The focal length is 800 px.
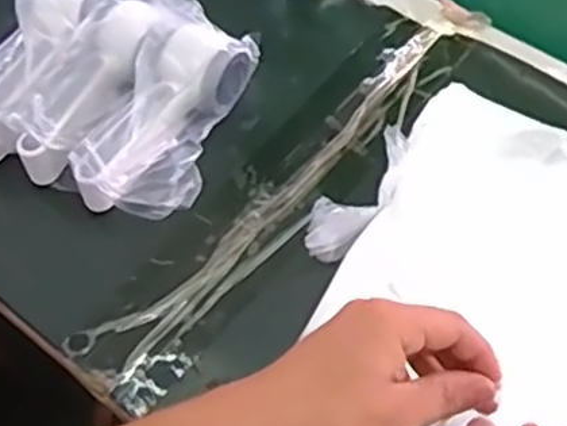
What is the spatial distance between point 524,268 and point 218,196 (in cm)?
21.9

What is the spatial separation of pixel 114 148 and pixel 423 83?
250mm

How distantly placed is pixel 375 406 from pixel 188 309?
0.19m

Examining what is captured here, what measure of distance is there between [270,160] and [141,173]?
0.335 feet

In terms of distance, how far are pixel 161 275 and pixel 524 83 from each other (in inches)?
12.69

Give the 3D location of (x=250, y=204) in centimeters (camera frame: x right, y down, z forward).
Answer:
(-2.4, -0.6, 58.5)

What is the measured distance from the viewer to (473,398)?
15.85 inches

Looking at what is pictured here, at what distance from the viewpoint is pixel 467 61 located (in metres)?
0.65

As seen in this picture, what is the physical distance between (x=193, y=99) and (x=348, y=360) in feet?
0.90

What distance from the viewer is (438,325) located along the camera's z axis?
39.6 centimetres

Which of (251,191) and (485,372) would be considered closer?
(485,372)

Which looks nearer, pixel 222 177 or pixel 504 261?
pixel 504 261

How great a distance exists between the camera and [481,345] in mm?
403

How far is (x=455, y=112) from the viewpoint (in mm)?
560

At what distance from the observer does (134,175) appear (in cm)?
57.0

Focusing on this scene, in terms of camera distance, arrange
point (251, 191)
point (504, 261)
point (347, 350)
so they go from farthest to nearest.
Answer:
point (251, 191), point (504, 261), point (347, 350)

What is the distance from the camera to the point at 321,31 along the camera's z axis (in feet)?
2.24

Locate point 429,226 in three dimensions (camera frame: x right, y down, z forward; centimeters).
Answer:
(9.6, 0.9, 53.0)

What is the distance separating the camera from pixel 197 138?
61.1 cm

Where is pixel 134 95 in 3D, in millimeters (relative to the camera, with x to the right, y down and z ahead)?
(-109, -86, 580)

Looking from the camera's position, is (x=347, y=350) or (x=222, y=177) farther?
(x=222, y=177)

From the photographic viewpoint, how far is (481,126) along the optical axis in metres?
0.56

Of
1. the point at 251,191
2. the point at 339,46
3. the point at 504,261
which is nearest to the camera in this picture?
the point at 504,261
